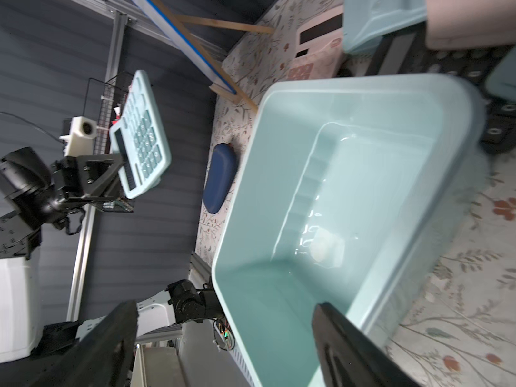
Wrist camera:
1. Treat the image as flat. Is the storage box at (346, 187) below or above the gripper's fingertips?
above
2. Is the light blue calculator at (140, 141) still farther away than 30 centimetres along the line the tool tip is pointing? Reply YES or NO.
NO
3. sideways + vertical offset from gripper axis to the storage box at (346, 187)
171 millimetres to the right; 50 millimetres down
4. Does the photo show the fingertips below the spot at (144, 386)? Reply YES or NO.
NO
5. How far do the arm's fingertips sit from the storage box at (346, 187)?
285 millimetres
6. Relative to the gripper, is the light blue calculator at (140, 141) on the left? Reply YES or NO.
YES
